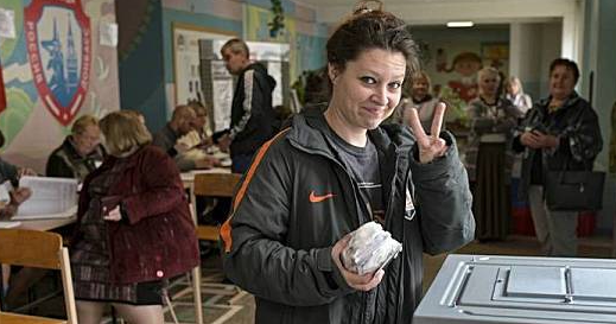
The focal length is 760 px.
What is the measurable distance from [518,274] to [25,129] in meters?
4.51

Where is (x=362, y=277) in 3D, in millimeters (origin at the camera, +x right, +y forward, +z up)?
(93, 1303, -197)

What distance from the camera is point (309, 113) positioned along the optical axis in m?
1.61

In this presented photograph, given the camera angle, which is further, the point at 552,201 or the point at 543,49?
the point at 543,49

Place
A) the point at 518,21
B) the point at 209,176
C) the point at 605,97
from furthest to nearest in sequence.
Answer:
the point at 518,21 > the point at 605,97 > the point at 209,176

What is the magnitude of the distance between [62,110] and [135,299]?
2.58 meters

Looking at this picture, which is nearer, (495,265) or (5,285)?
(495,265)

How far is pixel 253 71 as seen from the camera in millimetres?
5133

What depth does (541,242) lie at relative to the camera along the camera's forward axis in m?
5.08

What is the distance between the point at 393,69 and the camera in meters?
1.49

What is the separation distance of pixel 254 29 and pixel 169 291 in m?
5.04

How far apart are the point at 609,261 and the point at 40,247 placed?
7.47 ft

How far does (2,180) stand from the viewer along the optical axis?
434 centimetres

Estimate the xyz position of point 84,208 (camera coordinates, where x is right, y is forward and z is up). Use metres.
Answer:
(-1.05, 3.57, -0.22)

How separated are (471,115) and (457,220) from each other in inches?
183

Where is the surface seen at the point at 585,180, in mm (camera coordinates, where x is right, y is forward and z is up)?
(1614, 4467, -111)

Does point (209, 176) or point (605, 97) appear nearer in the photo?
point (209, 176)

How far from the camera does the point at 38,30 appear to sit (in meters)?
5.31

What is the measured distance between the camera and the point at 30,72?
206 inches

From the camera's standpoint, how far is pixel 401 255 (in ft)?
5.03

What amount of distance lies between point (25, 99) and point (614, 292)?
468cm

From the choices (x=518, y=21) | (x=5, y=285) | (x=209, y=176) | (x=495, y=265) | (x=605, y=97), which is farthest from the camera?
(x=518, y=21)

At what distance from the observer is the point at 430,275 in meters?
2.29
